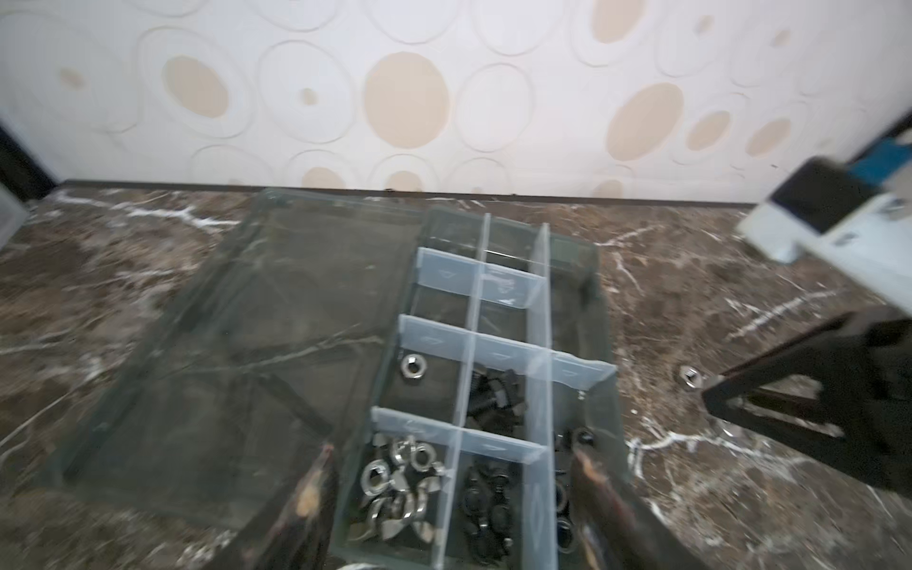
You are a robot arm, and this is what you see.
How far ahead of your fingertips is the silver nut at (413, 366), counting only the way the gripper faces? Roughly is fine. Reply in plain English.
Measured along the approach axis, the fingertips are short of the silver nut at (413, 366) by 17 centimeters.
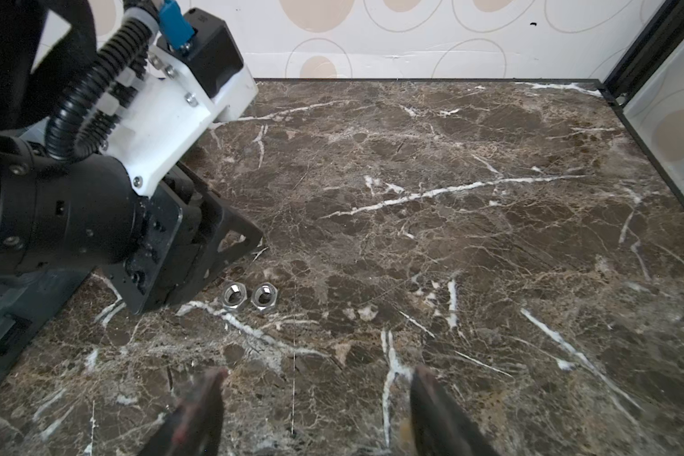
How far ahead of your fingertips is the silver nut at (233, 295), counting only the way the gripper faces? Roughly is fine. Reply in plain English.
Measured along the approach axis, the fingertips are short of the silver nut at (233, 295) by 14 centimeters.
